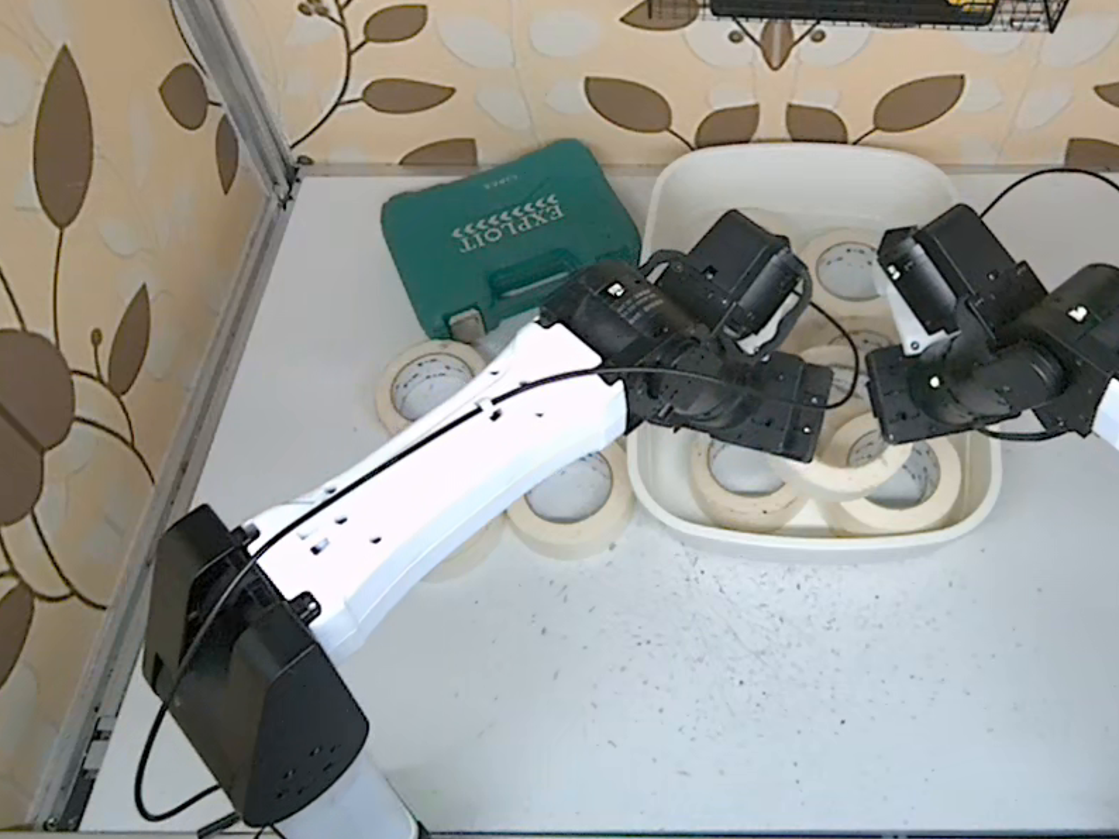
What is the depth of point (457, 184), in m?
1.16
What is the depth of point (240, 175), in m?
1.20
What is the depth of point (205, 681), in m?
0.46
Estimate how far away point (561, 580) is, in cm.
92.0
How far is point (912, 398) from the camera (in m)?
0.70
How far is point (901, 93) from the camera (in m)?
1.18
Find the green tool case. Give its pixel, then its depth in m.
(453, 247), 1.106 m
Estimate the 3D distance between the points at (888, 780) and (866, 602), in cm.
14.2
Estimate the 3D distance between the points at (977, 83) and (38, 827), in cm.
112.9
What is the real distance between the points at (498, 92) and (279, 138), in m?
0.28
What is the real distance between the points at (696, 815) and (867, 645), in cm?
19.4
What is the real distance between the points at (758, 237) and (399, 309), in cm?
60.2
